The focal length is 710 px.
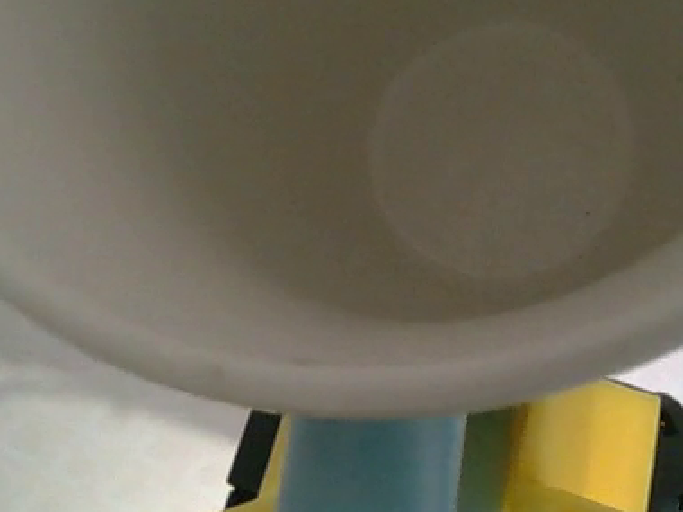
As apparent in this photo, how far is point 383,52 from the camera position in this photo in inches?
5.40

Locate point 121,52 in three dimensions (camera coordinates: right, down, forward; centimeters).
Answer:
(-3.0, -2.7, 10.1)

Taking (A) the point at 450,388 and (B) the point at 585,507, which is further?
(B) the point at 585,507

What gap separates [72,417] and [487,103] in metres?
0.615

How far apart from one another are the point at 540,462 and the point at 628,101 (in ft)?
0.202

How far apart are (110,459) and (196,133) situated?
0.617 m

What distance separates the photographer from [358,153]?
137mm

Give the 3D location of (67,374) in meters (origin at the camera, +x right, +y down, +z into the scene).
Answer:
(-0.244, 0.107, 0.655)

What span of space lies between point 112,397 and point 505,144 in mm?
599

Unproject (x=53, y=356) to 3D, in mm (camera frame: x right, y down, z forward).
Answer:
(-255, 91, 654)

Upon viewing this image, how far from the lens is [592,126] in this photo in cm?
11.9

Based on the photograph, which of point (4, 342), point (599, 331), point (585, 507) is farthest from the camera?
point (4, 342)

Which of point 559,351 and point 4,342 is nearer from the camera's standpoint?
point 559,351

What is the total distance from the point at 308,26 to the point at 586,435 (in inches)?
3.33

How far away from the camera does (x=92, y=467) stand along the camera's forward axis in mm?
661

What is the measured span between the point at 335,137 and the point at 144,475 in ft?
1.978

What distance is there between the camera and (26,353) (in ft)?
2.139

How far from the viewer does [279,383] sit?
4.9 centimetres

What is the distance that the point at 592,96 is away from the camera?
0.394ft

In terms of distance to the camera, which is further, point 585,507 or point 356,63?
point 356,63

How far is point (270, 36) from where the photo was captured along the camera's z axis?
0.410 feet

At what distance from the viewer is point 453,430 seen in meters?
0.062

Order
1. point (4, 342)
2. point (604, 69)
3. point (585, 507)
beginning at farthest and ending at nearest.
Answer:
point (4, 342) > point (604, 69) > point (585, 507)
